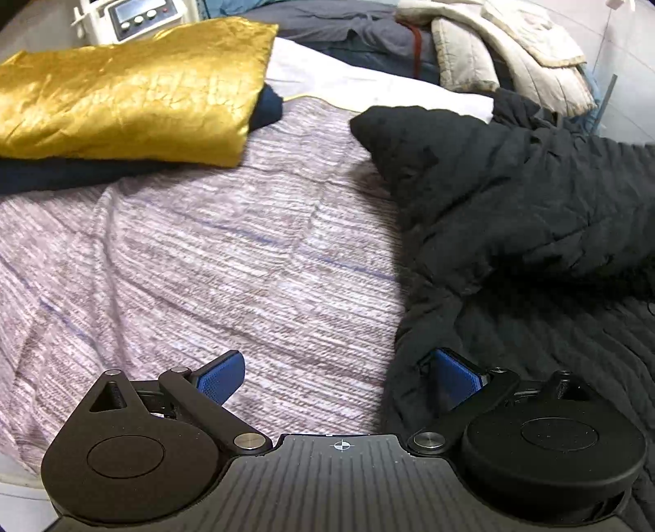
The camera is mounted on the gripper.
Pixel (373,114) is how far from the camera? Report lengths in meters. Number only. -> 0.237
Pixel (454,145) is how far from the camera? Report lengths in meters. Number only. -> 0.208
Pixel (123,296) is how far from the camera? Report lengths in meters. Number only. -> 0.210
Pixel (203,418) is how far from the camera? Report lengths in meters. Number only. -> 0.069
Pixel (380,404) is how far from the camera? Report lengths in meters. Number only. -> 0.181
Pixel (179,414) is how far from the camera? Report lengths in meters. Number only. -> 0.078
